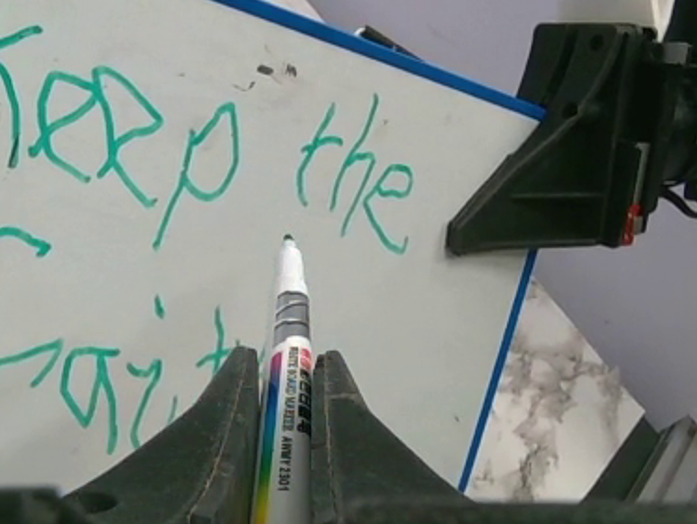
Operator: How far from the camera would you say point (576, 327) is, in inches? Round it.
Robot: ~31 in.
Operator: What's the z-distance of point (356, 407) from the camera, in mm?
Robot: ~112 mm.
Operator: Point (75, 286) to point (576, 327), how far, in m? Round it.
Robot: ~0.65 m.
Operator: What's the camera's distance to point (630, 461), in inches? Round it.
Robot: ~25 in.
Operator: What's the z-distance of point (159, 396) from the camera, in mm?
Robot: ~265 mm.
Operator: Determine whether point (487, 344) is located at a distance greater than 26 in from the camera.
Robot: No.
